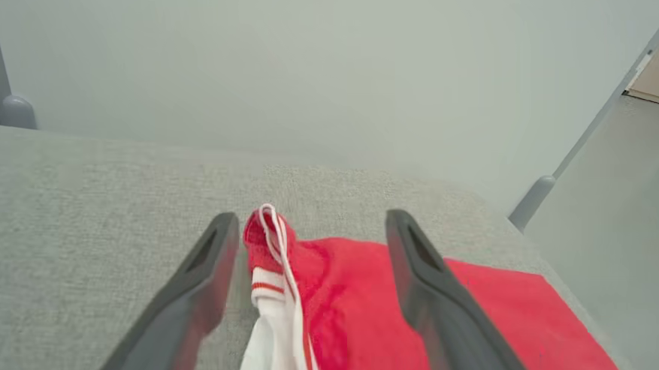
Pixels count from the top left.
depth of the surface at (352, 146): 65.6 cm
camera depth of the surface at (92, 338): 15.4 cm
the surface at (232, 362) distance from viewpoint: 16.6 cm
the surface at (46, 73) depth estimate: 49.4 cm
